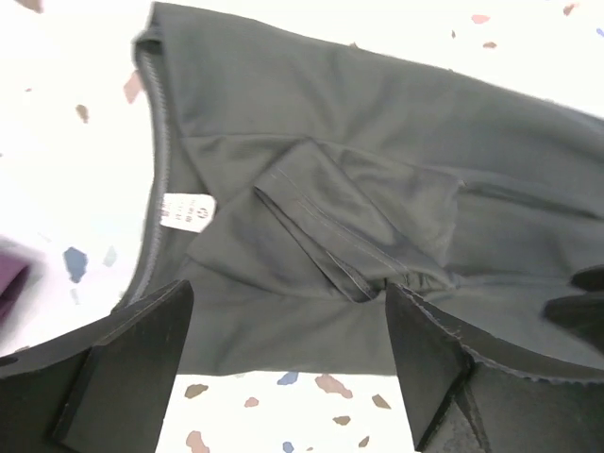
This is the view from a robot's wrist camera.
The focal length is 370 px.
Say which is nearer to the lens: the surface at (x=219, y=228) or the surface at (x=450, y=430). Answer in a sentence.
The surface at (x=450, y=430) is closer.
The surface at (x=43, y=308) — depth? Tell me briefly.
Somewhere near 21.9 cm.
Report the depth difference of the surface at (x=196, y=339) with respect to the surface at (x=432, y=416). Answer in a sentence.
Depth difference is 13.5 cm.
How far is the surface at (x=450, y=430) located from the surface at (x=219, y=228)? Tell me briefly.
Roughly 18.0 cm.
Camera-to-surface at (x=476, y=304) range? Tell me briefly.
About 26.6 cm from the camera.
Where along the depth axis is the surface at (x=506, y=270), counting from the camera? Tell me briefly.
Close to 27.6 cm.
How far is the surface at (x=506, y=270) located from the surface at (x=43, y=308)? Answer in a sentence.
They're about 31.5 cm apart.
